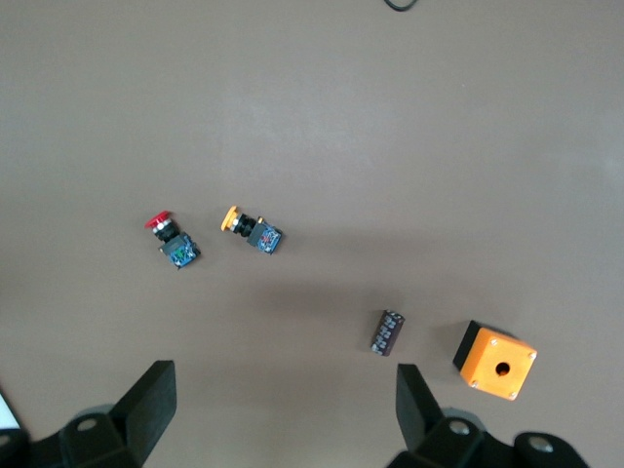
left or right from the jaws to the orange box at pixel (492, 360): right
fingertip plane to the orange box: 13 inches
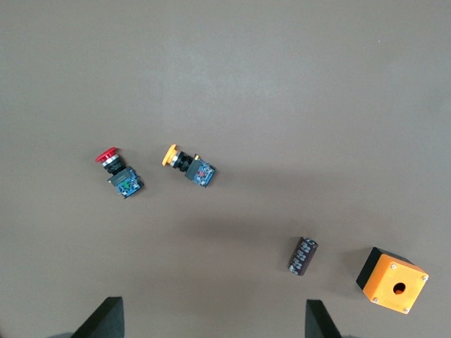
left or right from the jaws to the orange box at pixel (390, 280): right
fingertip plane to the orange box: 13 inches
